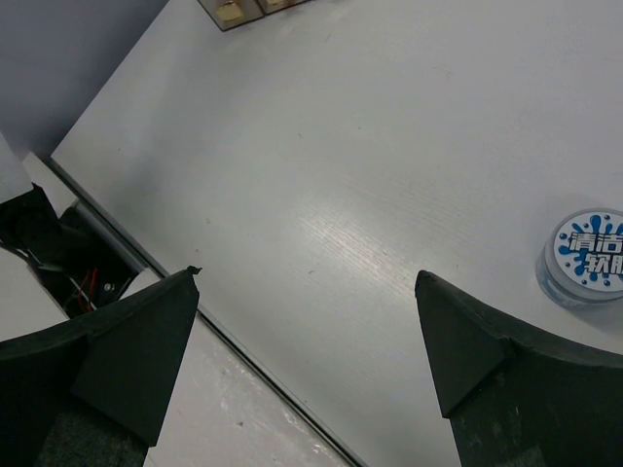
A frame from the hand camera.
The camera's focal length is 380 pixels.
depth of the point at (142,227) = 21 inches
depth of the point at (500,194) = 14 inches
depth of the point at (270,99) = 20 inches
